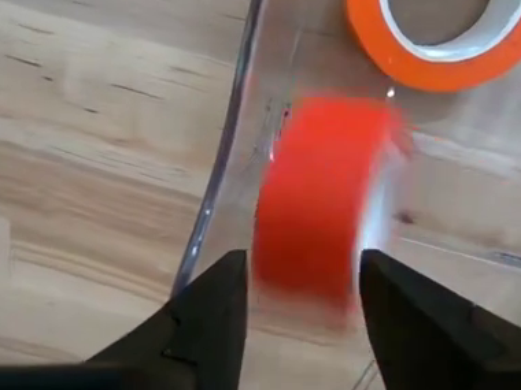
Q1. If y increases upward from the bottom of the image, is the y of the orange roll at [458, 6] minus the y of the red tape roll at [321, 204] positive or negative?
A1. positive

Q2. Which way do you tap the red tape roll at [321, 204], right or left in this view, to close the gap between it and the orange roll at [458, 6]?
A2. right

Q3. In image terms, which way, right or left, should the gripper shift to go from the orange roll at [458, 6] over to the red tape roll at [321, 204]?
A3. left

